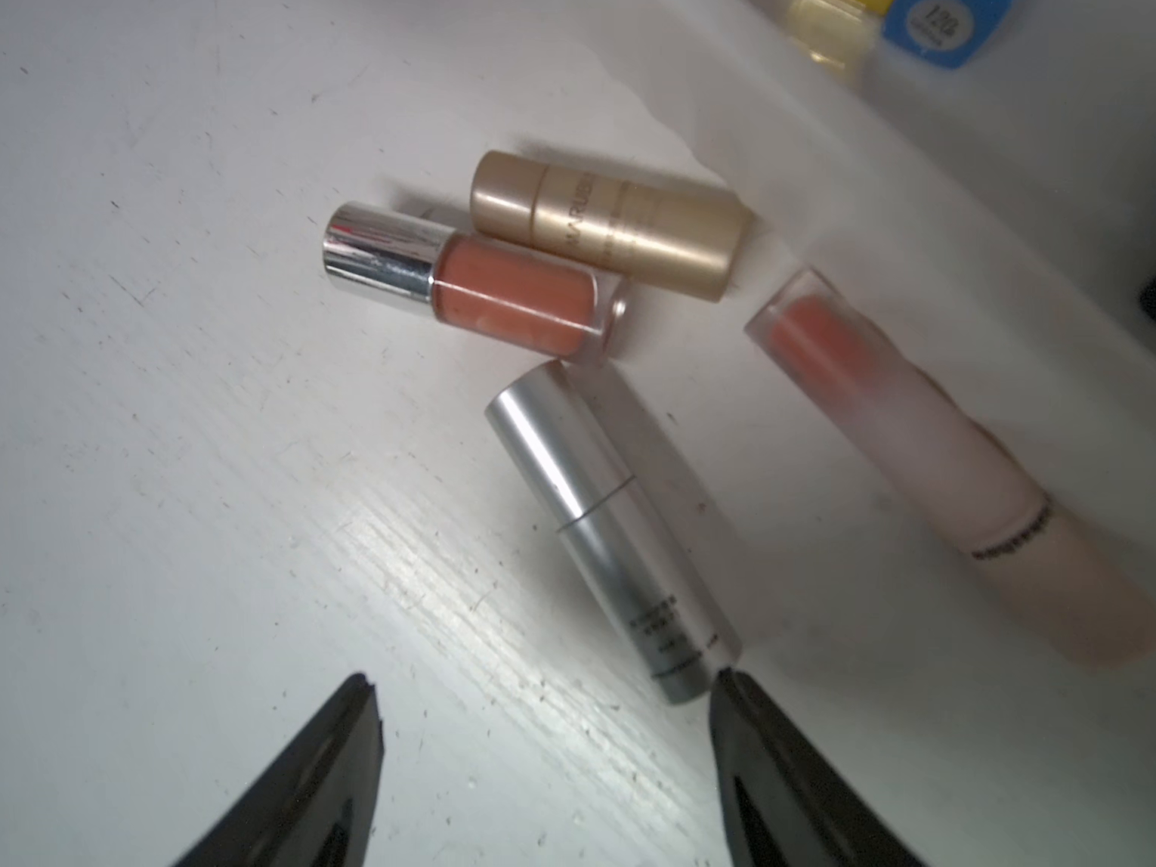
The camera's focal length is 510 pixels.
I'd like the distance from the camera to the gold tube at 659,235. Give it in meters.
0.115

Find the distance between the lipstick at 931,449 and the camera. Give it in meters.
0.107

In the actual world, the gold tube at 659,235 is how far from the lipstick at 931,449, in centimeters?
7.2

